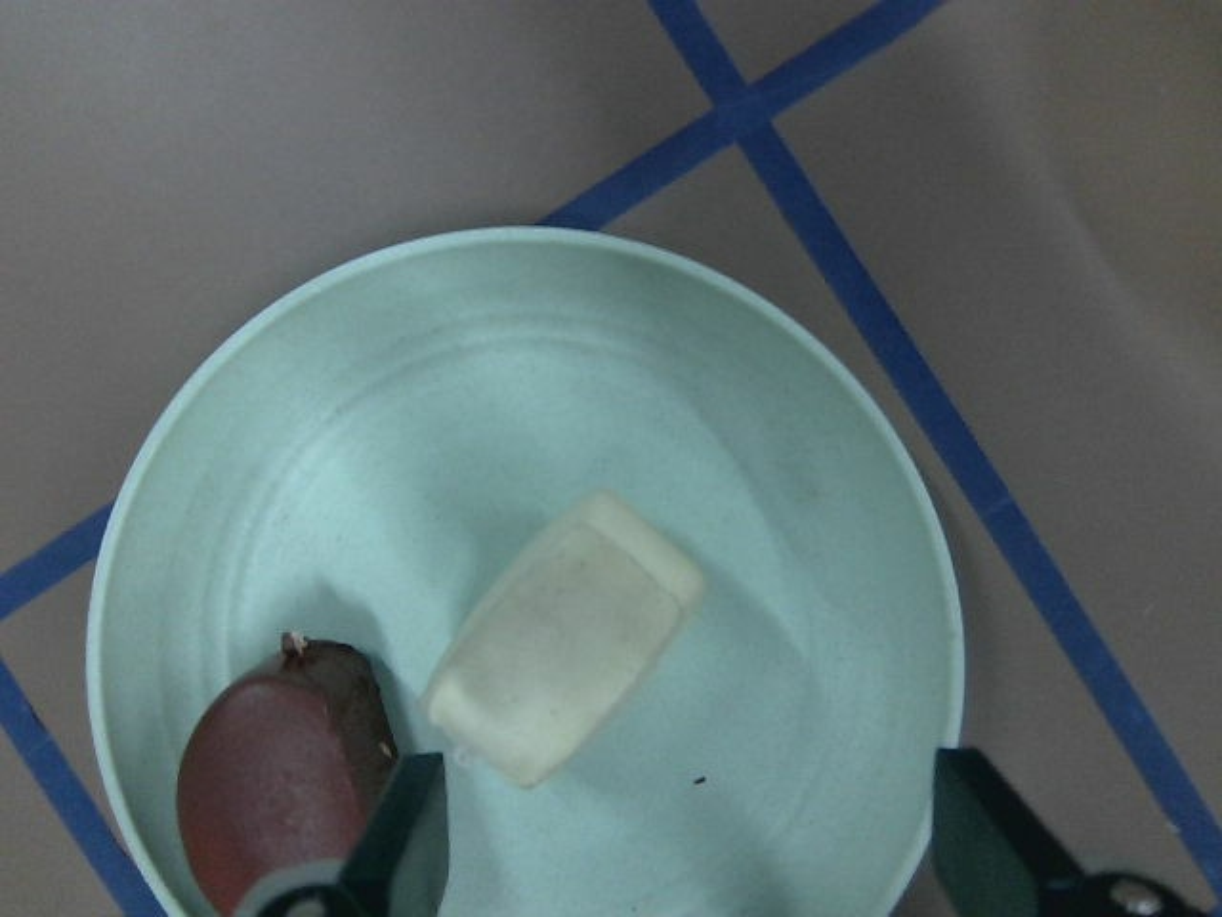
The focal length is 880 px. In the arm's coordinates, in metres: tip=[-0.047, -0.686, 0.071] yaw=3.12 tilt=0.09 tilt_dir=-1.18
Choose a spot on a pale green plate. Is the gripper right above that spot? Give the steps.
Pale green plate: pixel (363, 457)
Where the gripper would land: (675, 686)
Gap right in the picture ≈ -0.077 m
Gap up in the picture ≈ 0.057 m
Picture right, in the arm's axes = (cos(yaw), sin(yaw)) = (cos(3.12), sin(3.12)) = (-1.000, 0.022)
Picture up, in the arm's axes = (-sin(yaw), cos(yaw)) = (-0.022, -1.000)
Move = gap right × picture right + gap up × picture up = -0.077 × (-1.000, 0.022) + 0.057 × (-0.022, -1.000) = (0.076, -0.059) m
Target = tip + move = (-0.047, -0.686) + (0.076, -0.059) = (0.029, -0.745) m
Distance to move = √(0.076² + (-0.059)²) = 0.096 m
Lined up (within 0.02 m)? 0.096 ≥ 0.02, so no
